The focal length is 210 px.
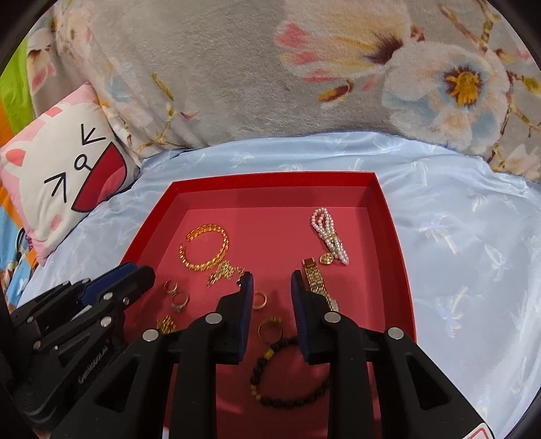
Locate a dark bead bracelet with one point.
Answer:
(287, 378)

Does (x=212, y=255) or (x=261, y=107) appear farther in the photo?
(x=261, y=107)

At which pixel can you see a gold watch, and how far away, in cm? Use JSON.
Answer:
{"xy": [318, 283], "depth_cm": 16.9}

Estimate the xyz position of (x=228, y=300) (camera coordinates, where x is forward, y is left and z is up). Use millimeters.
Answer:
(94, 21, -35)

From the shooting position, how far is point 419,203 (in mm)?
195

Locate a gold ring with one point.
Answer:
(270, 329)

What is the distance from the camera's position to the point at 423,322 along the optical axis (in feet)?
0.429

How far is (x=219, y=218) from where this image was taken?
0.252 meters

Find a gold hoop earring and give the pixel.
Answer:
(259, 300)

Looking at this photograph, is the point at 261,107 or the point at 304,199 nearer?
the point at 304,199

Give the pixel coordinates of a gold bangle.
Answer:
(204, 246)

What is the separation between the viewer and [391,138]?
0.256 metres

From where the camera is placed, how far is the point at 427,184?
19.8 cm

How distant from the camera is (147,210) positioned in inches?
11.34

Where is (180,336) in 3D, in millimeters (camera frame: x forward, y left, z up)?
(72, 37, -45)

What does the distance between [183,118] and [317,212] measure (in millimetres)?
315

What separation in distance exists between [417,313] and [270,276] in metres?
0.141

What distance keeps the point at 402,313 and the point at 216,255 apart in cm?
17.7

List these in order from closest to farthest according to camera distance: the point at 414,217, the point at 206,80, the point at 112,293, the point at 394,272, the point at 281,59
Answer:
the point at 112,293 < the point at 394,272 < the point at 414,217 < the point at 281,59 < the point at 206,80

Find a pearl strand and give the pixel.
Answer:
(329,234)

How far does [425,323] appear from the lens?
5.10 inches

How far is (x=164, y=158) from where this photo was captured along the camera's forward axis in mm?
402

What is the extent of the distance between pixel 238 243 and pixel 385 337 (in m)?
0.178
